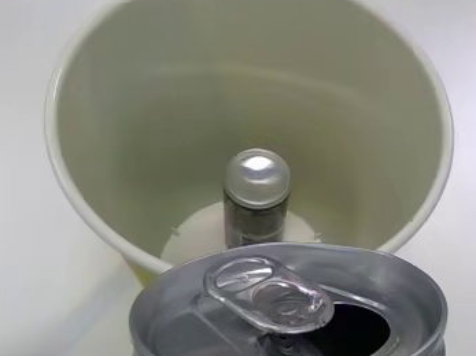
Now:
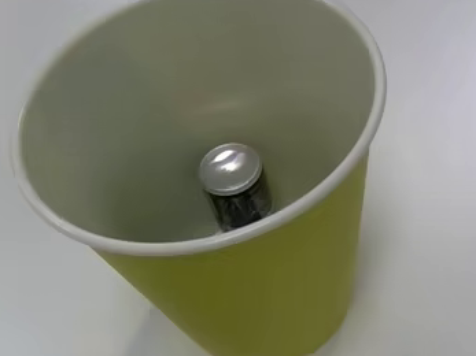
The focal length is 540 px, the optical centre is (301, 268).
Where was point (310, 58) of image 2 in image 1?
[376, 91]
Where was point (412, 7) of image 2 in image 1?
[475, 35]
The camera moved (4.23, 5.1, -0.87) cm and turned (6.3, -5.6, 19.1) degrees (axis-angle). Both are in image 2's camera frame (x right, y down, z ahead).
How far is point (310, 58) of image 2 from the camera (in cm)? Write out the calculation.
In image 1: (376, 91)
Lens distortion: small
With the camera's turn undone = (376, 91) rotated by (-6.3, 5.6, -19.1) degrees = (375, 129)
Disparity in y = 129 - 58 = 71 px
Pixels from centre = 129 - 268 = -139 px
Depth = (focal length · move down - pixels from centre · move ahead) / disparity = (540 · 5.1 - (-139) · (-0.87)) / 71 = (2754 - 120.93) / 71 = 2633.07 / 71 = 37.1 cm
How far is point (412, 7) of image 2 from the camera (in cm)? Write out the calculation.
In image 1: (475, 35)
Lens distortion: small
With the camera's turn undone = (475, 35) rotated by (-6.3, 5.6, -19.1) degrees = (449, 45)
Disparity in y = 45 - 7 = 38 px
Pixels from centre = 45 - 268 = -223 px
Depth = (focal length · move down - pixels from centre · move ahead) / disparity = (540 · 5.1 - (-223) · (-0.87)) / 38 = (2754 - 194.01) / 38 = 2559.99 / 38 = 67.4 cm
